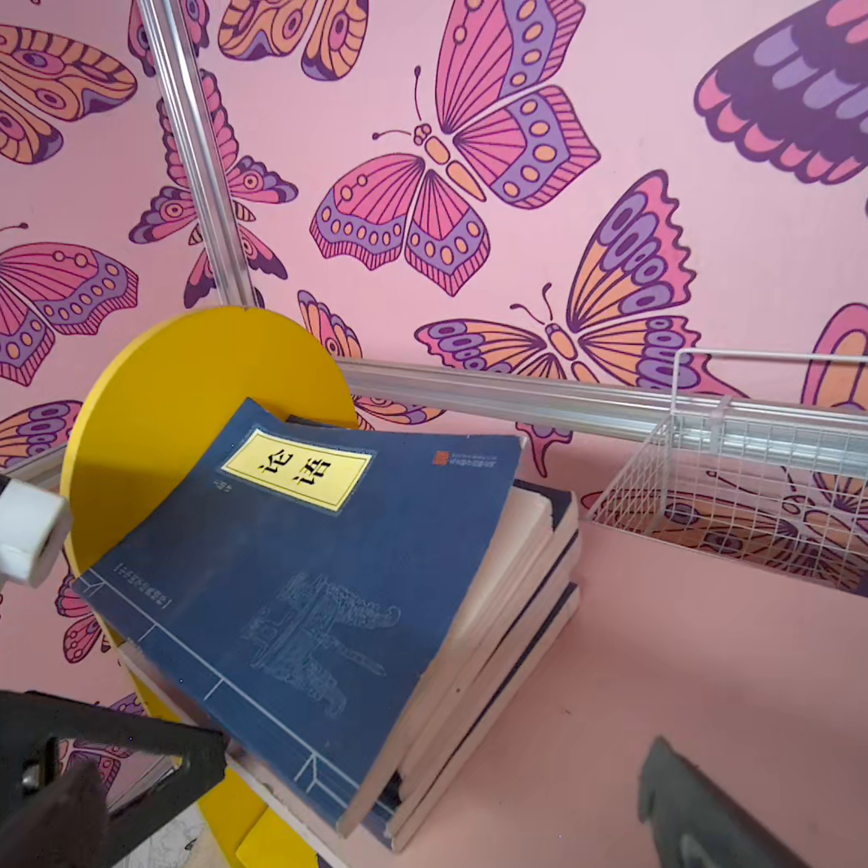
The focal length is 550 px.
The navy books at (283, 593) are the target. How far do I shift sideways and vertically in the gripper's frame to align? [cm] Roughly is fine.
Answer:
left by 3 and down by 5
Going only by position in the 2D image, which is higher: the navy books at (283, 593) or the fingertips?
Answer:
the navy books at (283, 593)
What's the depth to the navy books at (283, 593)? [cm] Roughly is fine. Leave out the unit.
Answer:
22
